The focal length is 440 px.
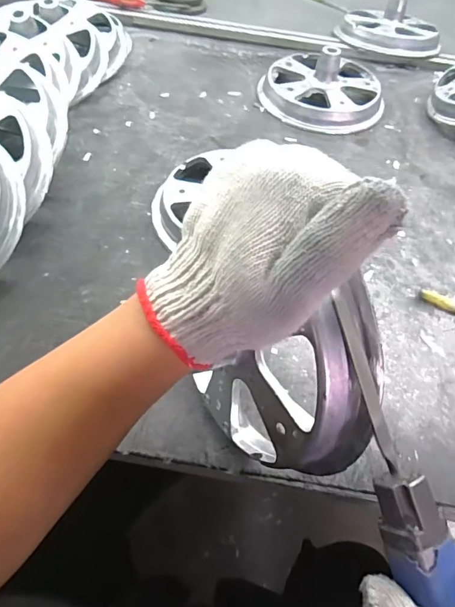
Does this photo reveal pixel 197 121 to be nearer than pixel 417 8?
Yes

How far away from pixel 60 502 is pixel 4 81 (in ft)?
1.635

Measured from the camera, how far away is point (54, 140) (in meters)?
0.522

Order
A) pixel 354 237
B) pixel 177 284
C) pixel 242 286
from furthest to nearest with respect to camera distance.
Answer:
pixel 177 284
pixel 242 286
pixel 354 237

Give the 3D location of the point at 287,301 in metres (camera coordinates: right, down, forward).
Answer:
(0.026, -0.001, 0.192)

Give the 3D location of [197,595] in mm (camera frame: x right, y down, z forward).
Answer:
(-63, 605, 930)

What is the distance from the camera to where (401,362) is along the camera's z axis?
17.38 inches

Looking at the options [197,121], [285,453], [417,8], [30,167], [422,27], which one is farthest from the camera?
[417,8]

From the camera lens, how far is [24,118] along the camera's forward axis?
48.8cm

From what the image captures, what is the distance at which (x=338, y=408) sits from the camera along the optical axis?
0.807ft

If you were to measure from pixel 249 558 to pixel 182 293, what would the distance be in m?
0.946

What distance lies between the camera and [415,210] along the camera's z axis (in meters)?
0.583

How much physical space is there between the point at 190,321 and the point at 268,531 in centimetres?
94.1

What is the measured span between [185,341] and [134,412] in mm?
60

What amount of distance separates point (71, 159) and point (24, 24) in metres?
0.207

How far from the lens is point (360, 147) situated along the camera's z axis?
2.142ft

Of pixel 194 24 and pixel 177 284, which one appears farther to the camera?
pixel 194 24

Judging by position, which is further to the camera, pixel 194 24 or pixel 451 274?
pixel 194 24

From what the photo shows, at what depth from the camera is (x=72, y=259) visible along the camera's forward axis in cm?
48.9

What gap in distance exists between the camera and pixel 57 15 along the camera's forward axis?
0.669m

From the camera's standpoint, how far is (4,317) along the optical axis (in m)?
0.440

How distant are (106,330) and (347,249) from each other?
138mm

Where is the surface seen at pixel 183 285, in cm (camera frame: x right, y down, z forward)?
(-2.3, -1.0, 23.1)
